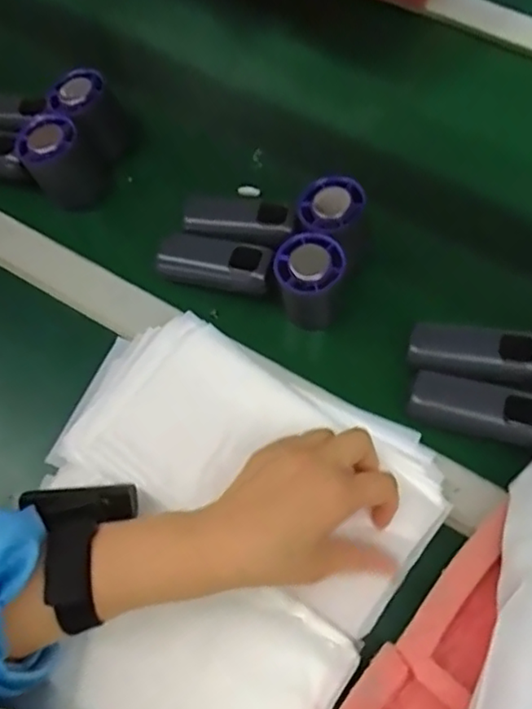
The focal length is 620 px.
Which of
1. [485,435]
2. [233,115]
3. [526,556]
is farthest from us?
[233,115]

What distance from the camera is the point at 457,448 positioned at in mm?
436

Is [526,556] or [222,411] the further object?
[222,411]

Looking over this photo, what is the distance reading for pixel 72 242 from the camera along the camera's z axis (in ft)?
1.919

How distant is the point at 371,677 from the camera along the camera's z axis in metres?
0.359

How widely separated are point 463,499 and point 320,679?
0.153 meters

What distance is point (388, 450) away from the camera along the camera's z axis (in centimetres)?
42.8

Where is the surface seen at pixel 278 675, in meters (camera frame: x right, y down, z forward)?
(0.008, 0.202, 0.377)

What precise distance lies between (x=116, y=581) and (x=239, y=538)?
72mm

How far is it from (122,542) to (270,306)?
230 mm

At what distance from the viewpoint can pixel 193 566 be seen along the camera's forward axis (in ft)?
1.139

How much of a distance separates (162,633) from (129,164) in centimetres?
40.4

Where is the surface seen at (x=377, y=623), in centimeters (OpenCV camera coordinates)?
(7.2, 17.5, 38.7)

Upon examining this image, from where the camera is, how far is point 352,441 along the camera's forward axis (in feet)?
1.318

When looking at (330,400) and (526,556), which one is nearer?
(526,556)

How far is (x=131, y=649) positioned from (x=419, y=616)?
0.181 m

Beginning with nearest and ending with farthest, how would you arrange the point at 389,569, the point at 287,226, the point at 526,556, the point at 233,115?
the point at 526,556 < the point at 389,569 < the point at 287,226 < the point at 233,115

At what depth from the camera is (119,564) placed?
34.7cm

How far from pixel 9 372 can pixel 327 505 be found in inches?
12.93

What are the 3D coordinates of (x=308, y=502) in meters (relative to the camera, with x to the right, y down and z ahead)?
(0.025, 0.088, 0.362)

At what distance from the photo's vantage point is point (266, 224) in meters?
0.507

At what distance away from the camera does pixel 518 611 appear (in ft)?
1.102
